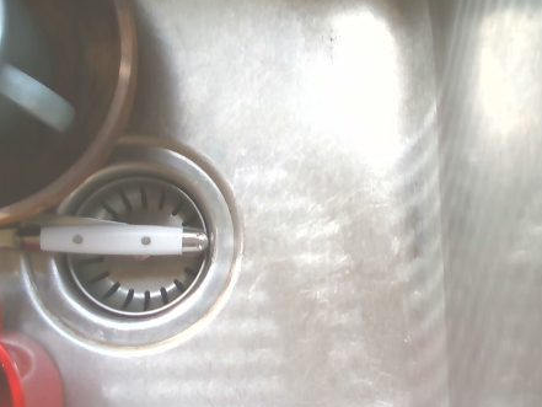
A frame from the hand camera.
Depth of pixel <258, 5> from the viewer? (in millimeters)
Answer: About 412 millimeters from the camera.
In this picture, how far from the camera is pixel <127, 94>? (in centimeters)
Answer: Roughly 36.8 centimeters from the viewpoint.
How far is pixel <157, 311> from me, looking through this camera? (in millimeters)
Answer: It's about 411 millimeters away.
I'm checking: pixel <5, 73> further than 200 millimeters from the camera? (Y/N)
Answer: Y.
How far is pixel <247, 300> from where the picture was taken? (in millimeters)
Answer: The depth is 399 millimeters.
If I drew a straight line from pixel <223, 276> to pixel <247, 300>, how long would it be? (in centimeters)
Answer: Roughly 1.9 centimeters in a straight line.
